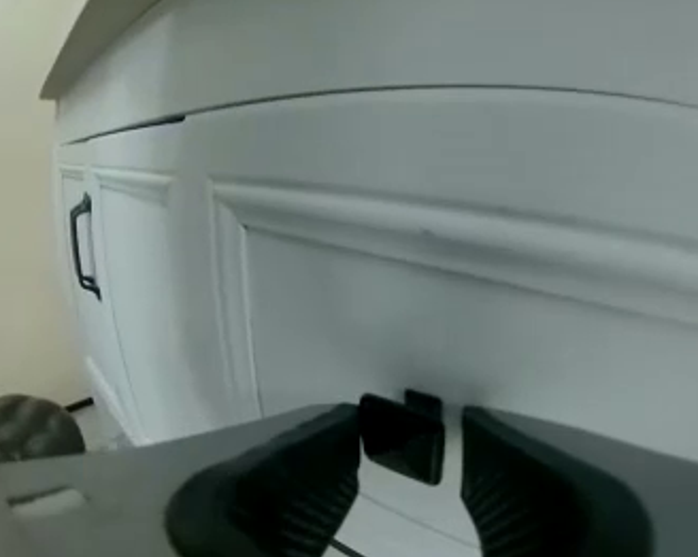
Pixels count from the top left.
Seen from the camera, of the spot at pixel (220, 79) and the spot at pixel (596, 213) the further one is the spot at pixel (220, 79).
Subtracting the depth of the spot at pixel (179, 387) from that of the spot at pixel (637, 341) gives -17.8 centimeters.
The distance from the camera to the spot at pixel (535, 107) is 5.9 centimeters.
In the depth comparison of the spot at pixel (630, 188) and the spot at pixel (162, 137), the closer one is the spot at pixel (630, 188).
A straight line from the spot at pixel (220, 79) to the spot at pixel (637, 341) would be 18.1 centimeters long.
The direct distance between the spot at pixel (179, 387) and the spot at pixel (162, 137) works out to 17.6 centimeters.
